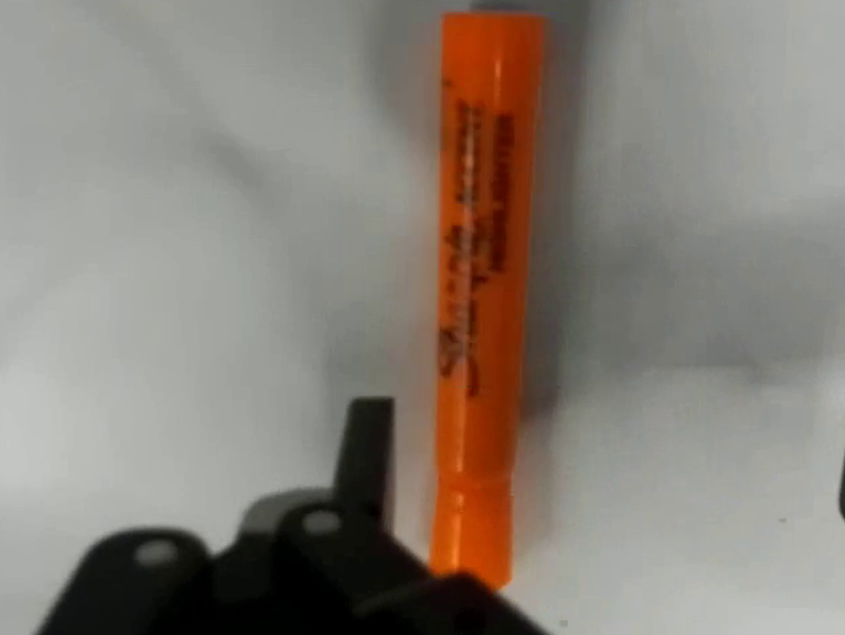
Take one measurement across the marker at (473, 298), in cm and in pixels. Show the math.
Actual size ~ 1.7 cm
Edge pixels: (437, 297), (525, 301)
Size in pixels = sqrt((525 - 437)**2 + (301 - 297)**2) = 88 px
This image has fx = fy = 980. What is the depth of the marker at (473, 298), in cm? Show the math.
Depth = focal length * actual size / size in pixels = 980 * 1.7 / 88 = 18.9 cm
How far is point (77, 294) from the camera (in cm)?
20.9
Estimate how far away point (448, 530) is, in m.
0.209
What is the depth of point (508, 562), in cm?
21.5
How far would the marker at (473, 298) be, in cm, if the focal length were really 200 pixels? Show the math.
Depth = focal length * actual size / size in pixels = 200 * 1.7 / 88 = 3.9 cm
